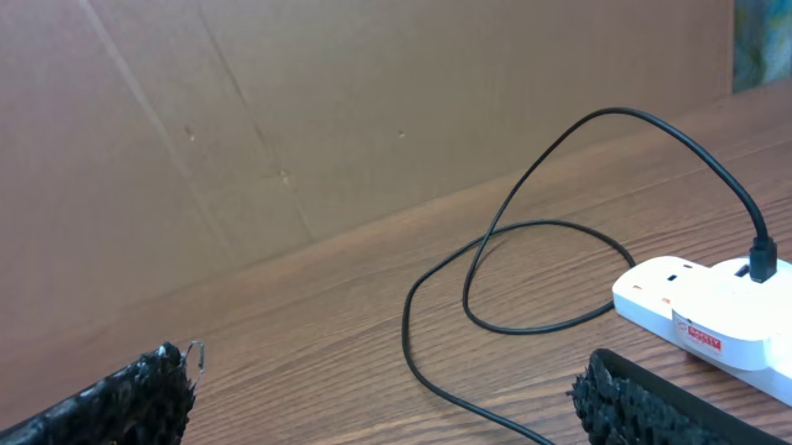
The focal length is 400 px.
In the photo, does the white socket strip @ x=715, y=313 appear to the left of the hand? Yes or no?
No
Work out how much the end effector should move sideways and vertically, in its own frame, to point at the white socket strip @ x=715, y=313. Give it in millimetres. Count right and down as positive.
[184, 71]
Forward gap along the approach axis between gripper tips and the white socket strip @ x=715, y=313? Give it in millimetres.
114
